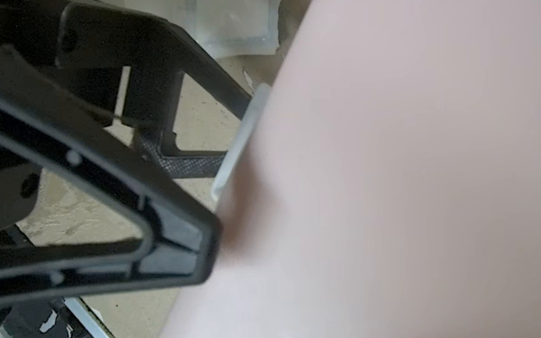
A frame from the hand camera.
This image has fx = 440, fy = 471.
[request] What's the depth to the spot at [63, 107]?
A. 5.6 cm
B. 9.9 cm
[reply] B
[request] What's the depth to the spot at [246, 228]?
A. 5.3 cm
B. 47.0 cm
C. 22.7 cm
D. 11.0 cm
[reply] D
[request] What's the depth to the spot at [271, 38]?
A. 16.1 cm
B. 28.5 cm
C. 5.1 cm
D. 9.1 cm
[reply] B
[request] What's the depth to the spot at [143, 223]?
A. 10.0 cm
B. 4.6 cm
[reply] A
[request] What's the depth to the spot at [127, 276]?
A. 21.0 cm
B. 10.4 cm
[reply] B
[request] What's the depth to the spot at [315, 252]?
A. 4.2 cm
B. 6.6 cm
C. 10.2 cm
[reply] C
